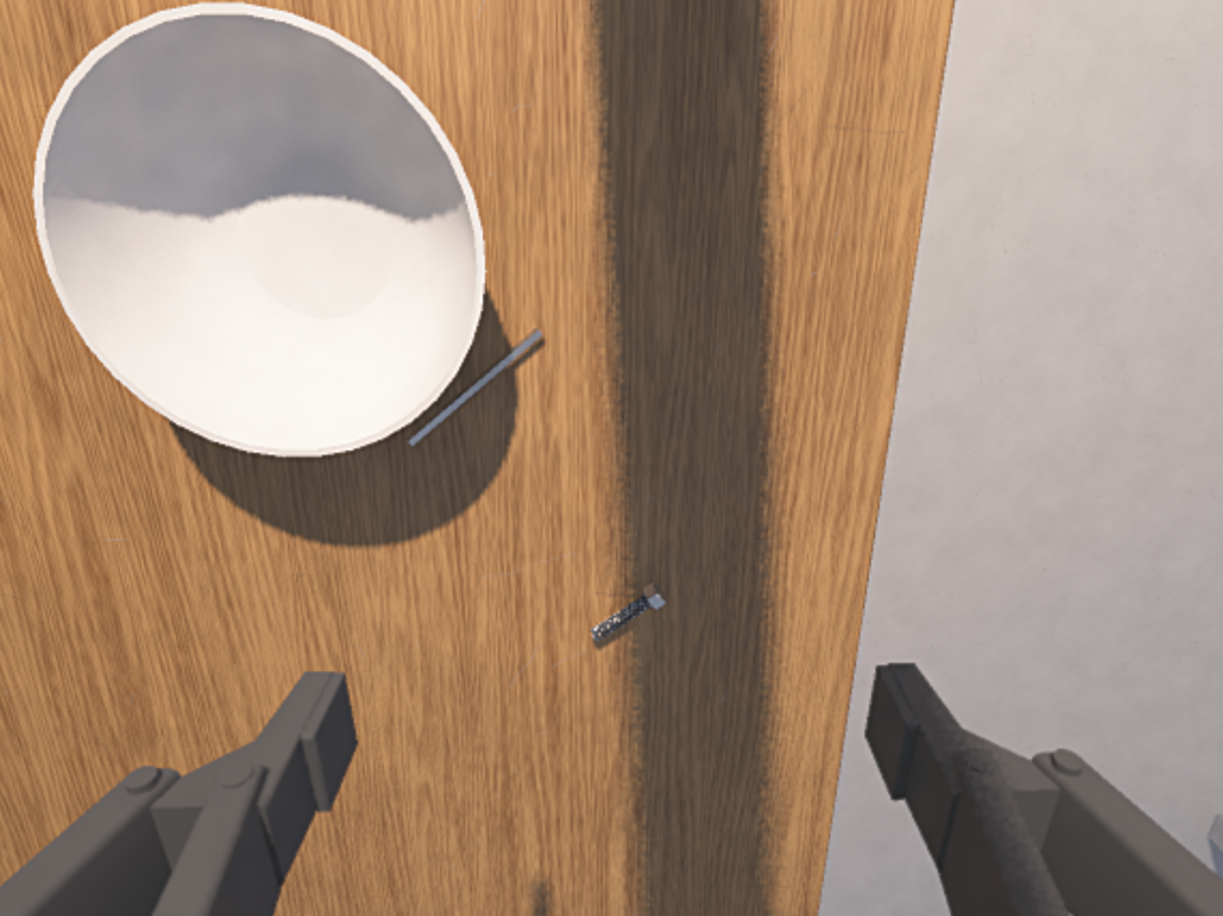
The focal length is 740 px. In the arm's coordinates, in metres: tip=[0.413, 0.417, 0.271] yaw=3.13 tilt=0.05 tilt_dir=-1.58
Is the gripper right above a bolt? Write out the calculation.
Bolt: at (629, 612)
Going straight down, the gripper lands at: (612, 404)
Offset right in the picture ≈ 0.008 m
Offset up in the picture ≈ -0.110 m
Picture right, in the arm's axes = (cos(yaw), sin(yaw)) = (cos(3.13), sin(3.13)) = (-1.000, 0.012)
Picture up, in the arm's axes = (-sin(yaw), cos(yaw)) = (-0.012, -1.000)
Move = offset right × picture right + offset up × picture up = 0.008 × (-1.000, 0.012) + (-0.110) × (-0.012, -1.000) = (-0.007, 0.110) m
Goal = tip + move = (0.413, 0.417) + (-0.007, 0.110) = (0.406, 0.527) m
Length of the move = √((-0.007)² + 0.110²) = 0.110 m
Lined up (within 0.02 m)? 0.110 ≥ 0.02, so no
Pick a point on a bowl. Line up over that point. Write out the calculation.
Bowl: at (258, 230)
Going straight down, the gripper lands at: (612, 404)
Offset right in the picture ≈ -0.151 m
Offset up in the picture ≈ 0.079 m
Picture right, in the arm's axes = (cos(yaw), sin(yaw)) = (cos(3.13), sin(3.13)) = (-1.000, 0.012)
Picture up, in the arm's axes = (-sin(yaw), cos(yaw)) = (-0.012, -1.000)
Move = offset right × picture right + offset up × picture up = -0.151 × (-1.000, 0.012) + 0.079 × (-0.012, -1.000) = (0.150, -0.081) m
Goal = tip + move = (0.413, 0.417) + (0.150, -0.081) = (0.563, 0.336) m
Length of the move = √(0.150² + (-0.081)²) = 0.170 m
Lined up already (within 0.02 m)? 0.170 ≥ 0.02, so no
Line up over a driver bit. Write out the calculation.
Driver bit: at (475, 387)
Going straight down, the gripper lands at: (612, 404)
Offset right in the picture ≈ -0.063 m
Offset up in the picture ≈ 0.010 m
Picture right, in the arm's axes = (cos(yaw), sin(yaw)) = (cos(3.13), sin(3.13)) = (-1.000, 0.012)
Picture up, in the arm's axes = (-sin(yaw), cos(yaw)) = (-0.012, -1.000)
Move = offset right × picture right + offset up × picture up = -0.063 × (-1.000, 0.012) + 0.010 × (-0.012, -1.000) = (0.063, -0.011) m
Goal = tip + move = (0.413, 0.417) + (0.063, -0.011) = (0.476, 0.406) m
Length of the move = √(0.063² + (-0.011)²) = 0.064 m
Lined up already (within 0.02 m)? 0.064 ≥ 0.02, so no
